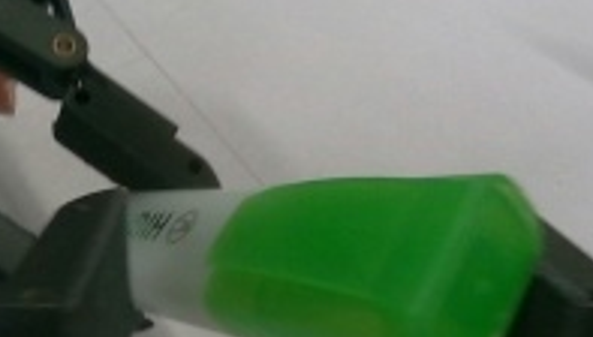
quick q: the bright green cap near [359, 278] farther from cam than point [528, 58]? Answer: no
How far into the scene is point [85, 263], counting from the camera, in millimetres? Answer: 75mm
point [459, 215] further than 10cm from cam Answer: no
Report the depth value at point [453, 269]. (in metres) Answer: 0.068m
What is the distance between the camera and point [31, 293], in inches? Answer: 2.7in
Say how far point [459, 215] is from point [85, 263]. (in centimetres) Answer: 4.3cm
